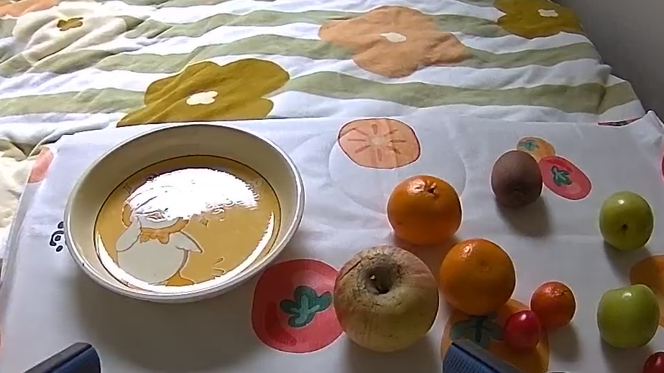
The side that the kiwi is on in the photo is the right.
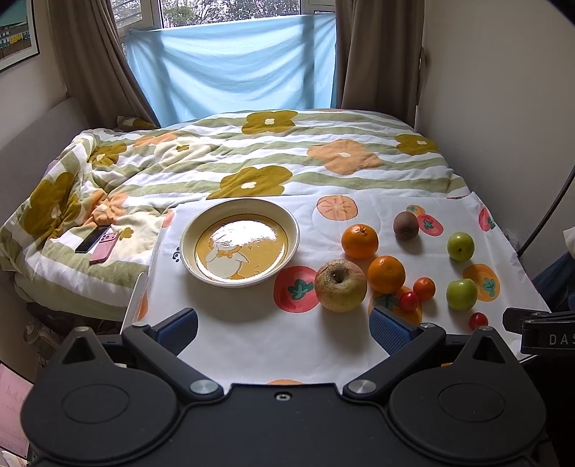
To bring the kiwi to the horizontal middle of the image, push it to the left.
